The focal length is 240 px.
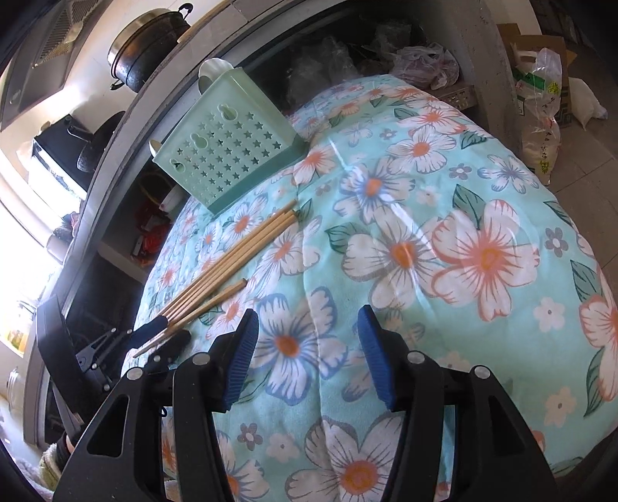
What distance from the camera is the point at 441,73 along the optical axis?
398 mm

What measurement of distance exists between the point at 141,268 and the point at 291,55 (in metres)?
0.992

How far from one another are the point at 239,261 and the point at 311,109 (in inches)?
13.05

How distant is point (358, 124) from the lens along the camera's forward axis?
246 mm

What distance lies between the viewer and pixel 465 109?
1.438 feet

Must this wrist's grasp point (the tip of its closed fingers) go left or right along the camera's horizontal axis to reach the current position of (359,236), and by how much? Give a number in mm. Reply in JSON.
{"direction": "right", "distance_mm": 34}

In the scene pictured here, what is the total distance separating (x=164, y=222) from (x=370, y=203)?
1104 millimetres

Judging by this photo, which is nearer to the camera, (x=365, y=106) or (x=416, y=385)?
(x=416, y=385)

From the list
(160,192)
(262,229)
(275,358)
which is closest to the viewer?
(275,358)

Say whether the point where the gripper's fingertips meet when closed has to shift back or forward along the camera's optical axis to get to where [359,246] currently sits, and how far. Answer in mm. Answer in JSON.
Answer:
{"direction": "forward", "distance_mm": 22}

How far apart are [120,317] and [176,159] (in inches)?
57.14

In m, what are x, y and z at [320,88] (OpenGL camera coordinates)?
(0.036, 0.435, -0.509)

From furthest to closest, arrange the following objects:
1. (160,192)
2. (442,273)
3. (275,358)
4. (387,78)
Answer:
1. (160,192)
2. (387,78)
3. (275,358)
4. (442,273)

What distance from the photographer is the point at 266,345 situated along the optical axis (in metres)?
0.145

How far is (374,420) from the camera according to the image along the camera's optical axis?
0.085 metres

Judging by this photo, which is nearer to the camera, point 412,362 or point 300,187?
point 412,362

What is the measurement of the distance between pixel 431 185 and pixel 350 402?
0.146 metres

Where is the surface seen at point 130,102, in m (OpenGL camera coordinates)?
(-0.873, 0.761, -0.744)

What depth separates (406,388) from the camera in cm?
6.5

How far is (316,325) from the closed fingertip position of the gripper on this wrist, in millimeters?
9

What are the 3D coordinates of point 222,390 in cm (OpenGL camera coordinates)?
(-2.9, -4.6, -6.8)

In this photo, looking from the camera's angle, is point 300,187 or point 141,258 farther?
point 141,258

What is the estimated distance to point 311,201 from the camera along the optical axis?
0.206 meters

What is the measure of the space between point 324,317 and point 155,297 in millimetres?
316

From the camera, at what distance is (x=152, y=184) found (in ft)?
3.298

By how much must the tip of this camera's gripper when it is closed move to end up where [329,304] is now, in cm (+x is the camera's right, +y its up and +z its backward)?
(1.3, 0.7, -1.0)

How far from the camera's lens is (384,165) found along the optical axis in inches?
7.18
